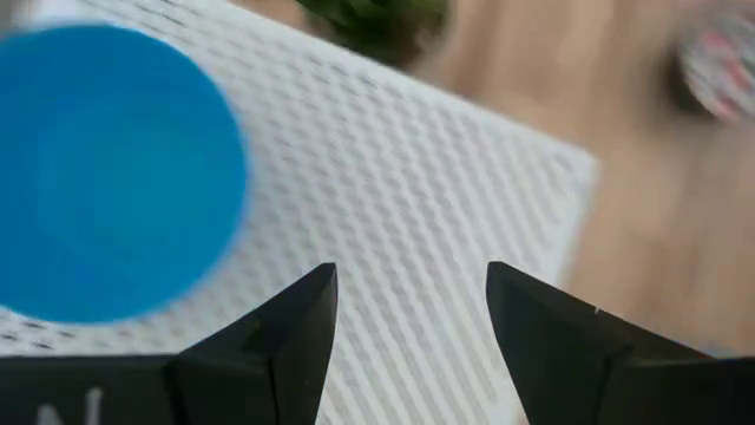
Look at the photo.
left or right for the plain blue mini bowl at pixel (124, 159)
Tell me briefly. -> Confirmed: left.
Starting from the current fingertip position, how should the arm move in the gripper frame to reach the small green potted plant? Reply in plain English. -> 0.2 inches left, 3.4 inches up and 7.7 inches forward, relative to the hand.
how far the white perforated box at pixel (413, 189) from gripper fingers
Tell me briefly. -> I estimate 4.3 inches.
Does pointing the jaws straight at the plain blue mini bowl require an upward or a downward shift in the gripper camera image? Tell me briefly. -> Should be up.
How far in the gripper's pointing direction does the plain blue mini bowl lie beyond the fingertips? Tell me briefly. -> 3.2 inches from the fingertips.
